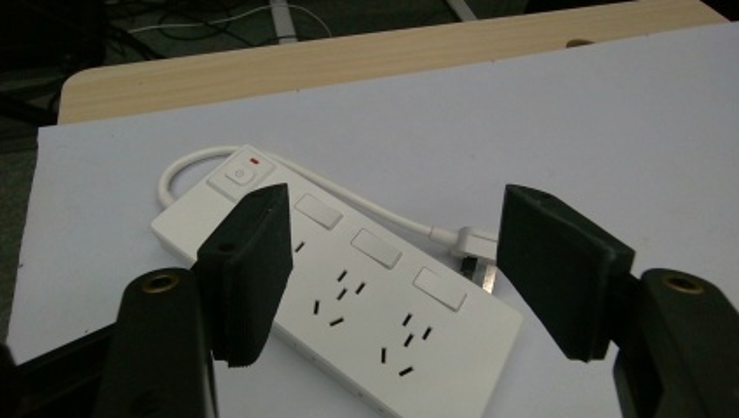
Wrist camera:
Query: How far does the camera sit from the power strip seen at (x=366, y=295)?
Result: about 21.3 cm
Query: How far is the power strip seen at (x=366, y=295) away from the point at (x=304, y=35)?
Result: about 138.1 cm
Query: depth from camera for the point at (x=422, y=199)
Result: about 28.1 cm
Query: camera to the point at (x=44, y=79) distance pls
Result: about 125.6 cm
